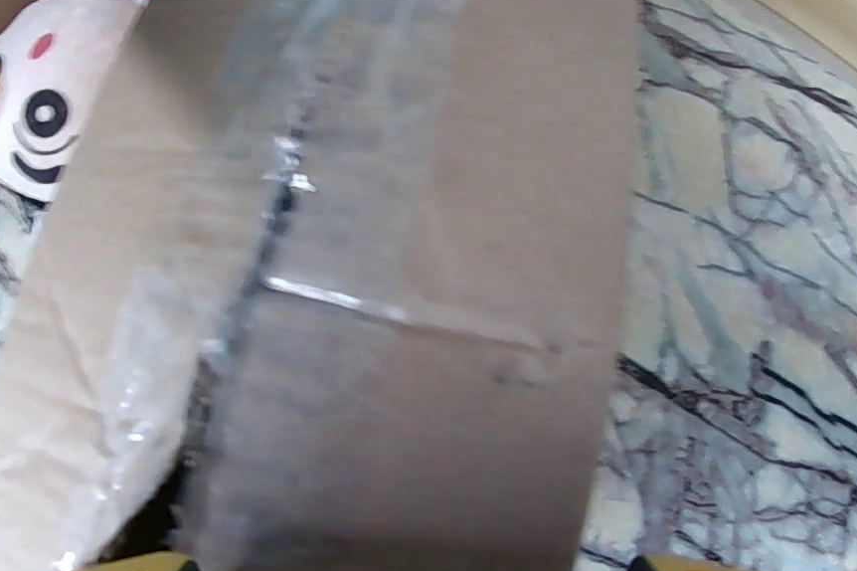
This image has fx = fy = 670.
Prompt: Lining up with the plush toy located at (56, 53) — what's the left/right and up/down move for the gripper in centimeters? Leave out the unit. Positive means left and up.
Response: (+15.7, +2.9)

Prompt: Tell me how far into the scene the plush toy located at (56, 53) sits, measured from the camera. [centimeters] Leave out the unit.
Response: 24.9

